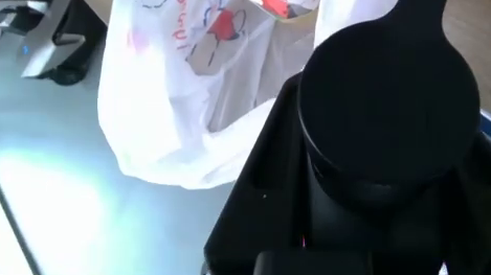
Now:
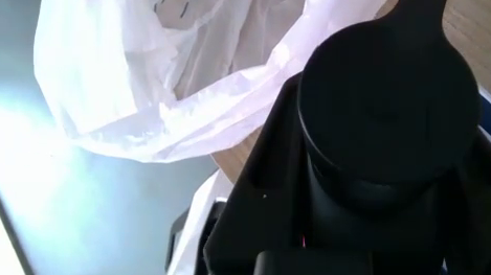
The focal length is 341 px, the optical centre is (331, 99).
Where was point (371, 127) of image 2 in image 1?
on the gripper
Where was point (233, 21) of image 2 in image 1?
[254, 63]
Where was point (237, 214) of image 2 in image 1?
on the gripper
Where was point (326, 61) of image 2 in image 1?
on the gripper
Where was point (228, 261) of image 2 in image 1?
on the gripper
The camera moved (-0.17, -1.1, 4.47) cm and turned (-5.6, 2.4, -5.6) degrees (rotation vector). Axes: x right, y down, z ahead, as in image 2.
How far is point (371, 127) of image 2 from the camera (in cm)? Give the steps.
Match in image 1: it moves with the camera, so can't triangulate
Depth by eye ≈ 6.6 cm
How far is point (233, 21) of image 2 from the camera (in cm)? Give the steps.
Match in image 1: (254, 63)
Lens distortion: small
Corrected for the turn = (254, 63) rotated by (5.6, -2.4, 5.6) degrees = (243, 20)
Parallax in x = 243 - 233 = 10 px
Pixels from centre = 243 - 331 = -88 px
Depth = (focal length × move right - pixels from centre × move ahead) / parallax = (341 × (-0.17) - (-88) × 4.47) / 10 = (-57.97 - (-393.36)) / 10 = 335.39 / 10 = 33.5 cm
